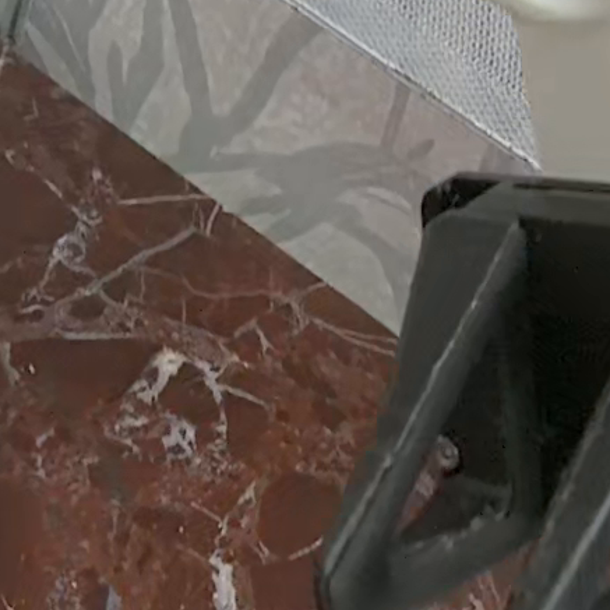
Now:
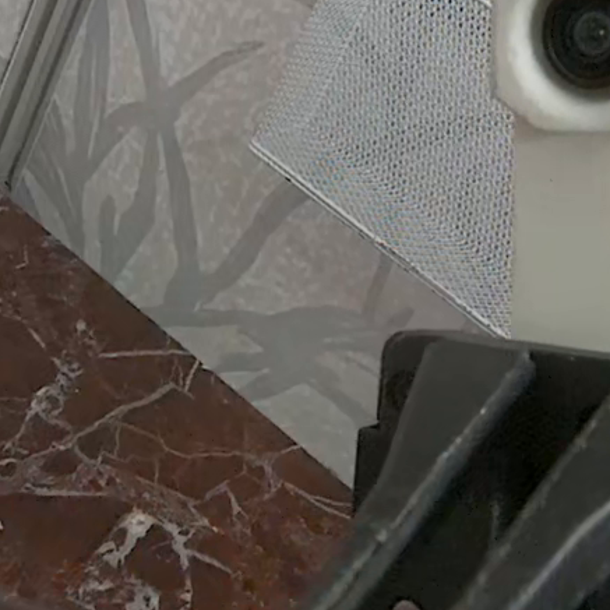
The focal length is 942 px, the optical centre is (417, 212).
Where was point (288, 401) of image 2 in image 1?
[312, 241]
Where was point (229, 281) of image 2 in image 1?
[244, 123]
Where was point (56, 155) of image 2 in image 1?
[56, 4]
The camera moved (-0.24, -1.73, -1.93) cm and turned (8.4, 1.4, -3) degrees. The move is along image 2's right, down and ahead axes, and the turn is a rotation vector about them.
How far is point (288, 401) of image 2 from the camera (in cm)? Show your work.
Same point in image 1: (312, 241)
Lens distortion: small, but non-square pixels can throw off triangulation
Estimated depth ≈ 81.0 cm
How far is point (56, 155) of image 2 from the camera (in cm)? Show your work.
Same point in image 1: (56, 4)
Lens distortion: small, but non-square pixels can throw off triangulation
Estimated depth ≈ 88.1 cm
